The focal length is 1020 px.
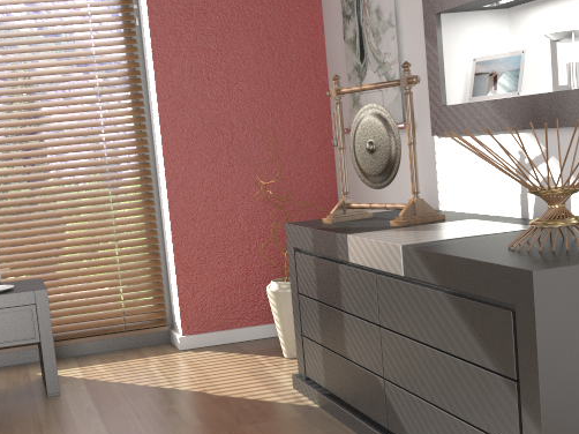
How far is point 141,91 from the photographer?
185 inches

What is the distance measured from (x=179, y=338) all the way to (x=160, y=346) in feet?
0.58

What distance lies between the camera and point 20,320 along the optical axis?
3.87 metres

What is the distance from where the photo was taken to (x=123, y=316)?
15.5ft

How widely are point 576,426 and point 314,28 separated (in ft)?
9.68

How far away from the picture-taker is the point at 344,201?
3534 millimetres

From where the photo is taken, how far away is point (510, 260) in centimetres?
222

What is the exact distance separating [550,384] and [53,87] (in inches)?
122

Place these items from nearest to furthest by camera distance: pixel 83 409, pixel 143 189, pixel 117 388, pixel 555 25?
pixel 555 25 < pixel 83 409 < pixel 117 388 < pixel 143 189

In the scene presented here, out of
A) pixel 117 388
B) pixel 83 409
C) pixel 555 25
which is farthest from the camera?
pixel 117 388

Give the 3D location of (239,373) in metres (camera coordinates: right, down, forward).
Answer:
(-0.20, 0.62, 4.03)

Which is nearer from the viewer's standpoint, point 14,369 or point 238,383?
point 238,383

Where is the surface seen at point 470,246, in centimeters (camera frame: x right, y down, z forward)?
(44, 7, 252)

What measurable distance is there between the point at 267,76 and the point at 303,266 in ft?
4.64

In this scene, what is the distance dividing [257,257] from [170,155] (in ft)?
2.03

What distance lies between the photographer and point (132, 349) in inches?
186

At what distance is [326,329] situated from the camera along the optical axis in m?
3.33

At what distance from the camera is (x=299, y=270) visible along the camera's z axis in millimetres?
3559

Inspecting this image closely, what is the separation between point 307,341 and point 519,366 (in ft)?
4.89

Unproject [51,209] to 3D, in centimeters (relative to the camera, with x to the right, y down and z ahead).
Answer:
(-107, -3, 457)

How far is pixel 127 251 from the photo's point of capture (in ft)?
15.4

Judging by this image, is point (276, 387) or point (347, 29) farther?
point (347, 29)

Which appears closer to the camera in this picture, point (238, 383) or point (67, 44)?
point (238, 383)
